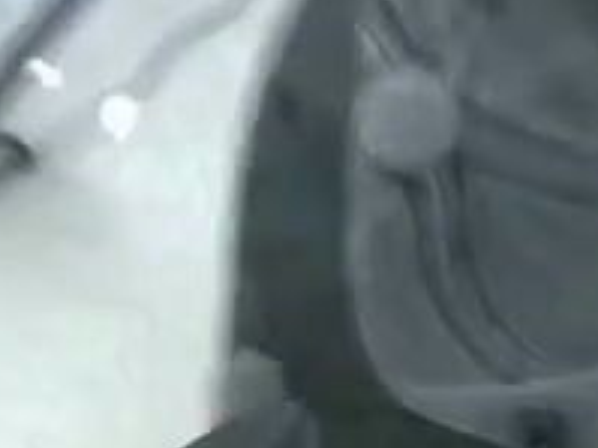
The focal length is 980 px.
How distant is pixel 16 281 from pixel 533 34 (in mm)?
1339

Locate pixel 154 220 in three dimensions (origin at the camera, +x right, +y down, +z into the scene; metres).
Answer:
(-0.192, -0.004, 1.393)

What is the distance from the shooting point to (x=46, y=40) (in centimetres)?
160.6

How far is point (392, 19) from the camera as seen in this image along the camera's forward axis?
0.18 m

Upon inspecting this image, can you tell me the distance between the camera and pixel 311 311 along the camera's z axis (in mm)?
195

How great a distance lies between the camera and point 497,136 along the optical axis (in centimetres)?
17.9

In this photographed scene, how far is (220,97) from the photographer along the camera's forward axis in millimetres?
1431

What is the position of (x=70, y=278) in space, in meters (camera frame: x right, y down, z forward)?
(-0.307, 0.075, 1.408)

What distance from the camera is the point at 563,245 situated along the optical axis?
0.18 m

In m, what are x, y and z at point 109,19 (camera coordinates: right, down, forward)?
(-0.284, -0.315, 1.574)

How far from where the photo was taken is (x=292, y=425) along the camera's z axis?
0.311 feet

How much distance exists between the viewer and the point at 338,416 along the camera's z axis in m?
0.19

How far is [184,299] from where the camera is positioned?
52.08 inches
